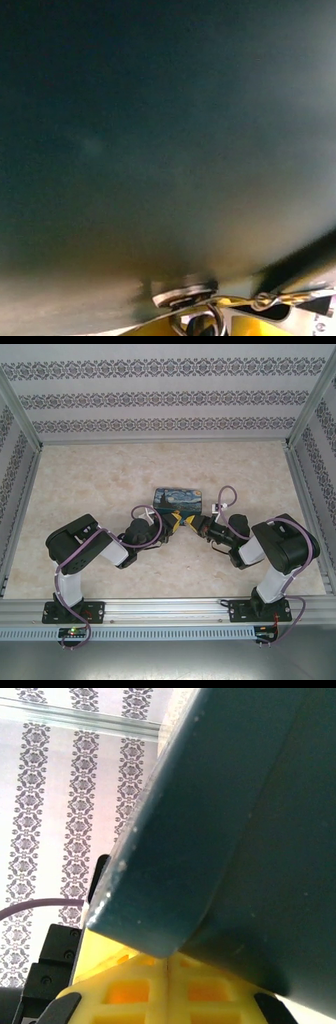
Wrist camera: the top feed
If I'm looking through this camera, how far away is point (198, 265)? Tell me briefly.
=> About 71 millimeters.
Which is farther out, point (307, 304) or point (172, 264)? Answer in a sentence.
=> My answer is point (307, 304).
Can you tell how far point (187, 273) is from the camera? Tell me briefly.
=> Maybe 74 millimeters.
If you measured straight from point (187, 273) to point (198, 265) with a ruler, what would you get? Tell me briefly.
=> About 4 millimeters.
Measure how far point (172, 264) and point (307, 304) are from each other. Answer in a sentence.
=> It's about 148 millimeters.
